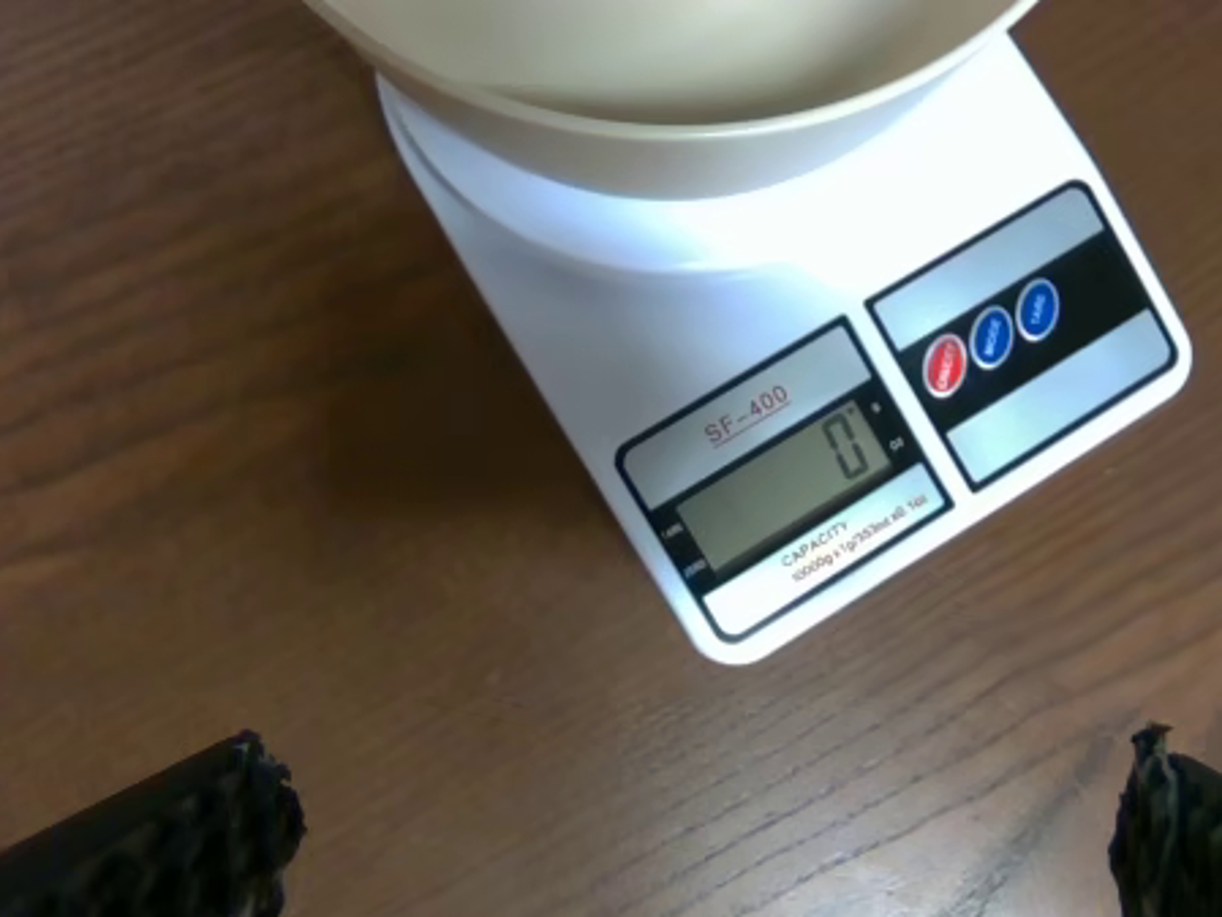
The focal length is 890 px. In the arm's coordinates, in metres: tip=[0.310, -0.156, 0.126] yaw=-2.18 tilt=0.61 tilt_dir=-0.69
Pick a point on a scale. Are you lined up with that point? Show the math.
Scale: at (834, 349)
Where the gripper would land if it went straight down: (678, 699)
Offset right in the picture ≈ 0.037 m
Offset up in the picture ≈ 0.085 m
Picture right, in the arm's axes = (cos(yaw), sin(yaw)) = (cos(-2.18), sin(-2.18)) = (-0.572, -0.820)
Picture up, in the arm's axes = (-sin(yaw), cos(yaw)) = (0.820, -0.572)
Move = offset right × picture right + offset up × picture up = 0.037 × (-0.572, -0.820) + 0.085 × (0.820, -0.572) = (0.049, -0.079) m
Target = tip + move = (0.310, -0.156) + (0.049, -0.079) = (0.359, -0.235) m
Length of the move = √(0.049² + (-0.079)²) = 0.093 m
Lined up (within 0.02 m)? 0.093 ≥ 0.02, so no
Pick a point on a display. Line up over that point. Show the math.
Display: at (828, 461)
Where the gripper would land if it went straight down: (678, 699)
Offset right in the picture ≈ 0.035 m
Offset up in the picture ≈ 0.058 m
Picture right, in the arm's axes = (cos(yaw), sin(yaw)) = (cos(-2.18), sin(-2.18)) = (-0.572, -0.820)
Picture up, in the arm's axes = (-sin(yaw), cos(yaw)) = (0.820, -0.572)
Move = offset right × picture right + offset up × picture up = 0.035 × (-0.572, -0.820) + 0.058 × (0.820, -0.572) = (0.028, -0.062) m
Target = tip + move = (0.310, -0.156) + (0.028, -0.062) = (0.338, -0.218) m
Length of the move = √(0.028² + (-0.062)²) = 0.068 m
Lined up already (within 0.02 m)? 0.068 ≥ 0.02, so no
